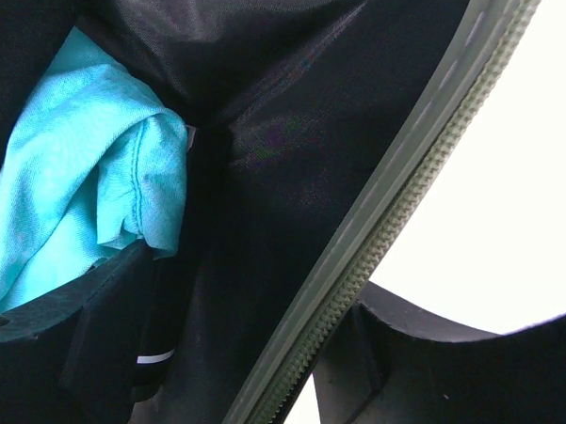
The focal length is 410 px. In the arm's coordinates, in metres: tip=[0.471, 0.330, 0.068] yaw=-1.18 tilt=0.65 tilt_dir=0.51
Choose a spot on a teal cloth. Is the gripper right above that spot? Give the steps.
Teal cloth: at (70, 190)
Going straight down, the gripper lands at: (222, 247)
Error right in the image ≈ -0.047 m
Error up in the image ≈ 0.024 m
Image right, in the arm's axes = (cos(yaw), sin(yaw)) = (cos(-1.18), sin(-1.18)) = (0.381, -0.925)
Image up, in the arm's axes = (-sin(yaw), cos(yaw)) = (0.925, 0.381)
Move = error right · image right + error up · image up = -0.047 · (0.381, -0.925) + 0.024 · (0.925, 0.381) = (0.004, 0.053) m
Target = tip + move = (0.471, 0.330) + (0.004, 0.053) = (0.475, 0.383) m
Length of the move = √(0.004² + 0.053²) = 0.053 m
Lined up (within 0.02 m)? 0.053 ≥ 0.02, so no
